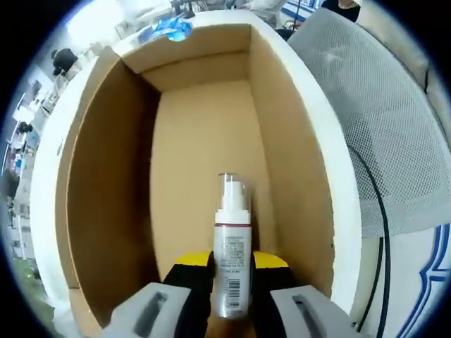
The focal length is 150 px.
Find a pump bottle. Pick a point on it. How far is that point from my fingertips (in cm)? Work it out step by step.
Where the fingertips would meet: pixel (230, 240), depth ≈ 12.4 cm
Pump bottle: pixel (230, 246), depth ≈ 9.6 cm
Ahead = object depth - fingertip depth = 9.6 - 12.4 = -2.8 cm
Right of the fingertips ≈ 0.1 cm
Down from the fingertips ≈ -0.7 cm
Distance = √(ahead² + right² + down²) = √((-2.8)² + 0.1² + (-0.7)²) = 2.9 cm
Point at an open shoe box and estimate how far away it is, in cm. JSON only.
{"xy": [204, 141], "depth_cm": 15.0}
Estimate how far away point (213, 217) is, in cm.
13.6
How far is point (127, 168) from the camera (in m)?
0.123
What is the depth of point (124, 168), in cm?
11.8
